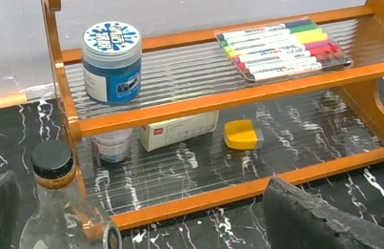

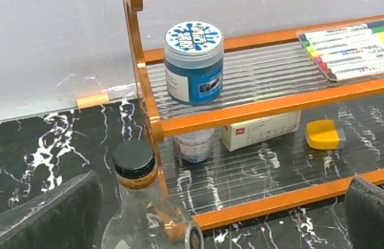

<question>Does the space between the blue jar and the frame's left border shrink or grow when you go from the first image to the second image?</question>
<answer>grow</answer>
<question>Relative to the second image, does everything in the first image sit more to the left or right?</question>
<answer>left</answer>
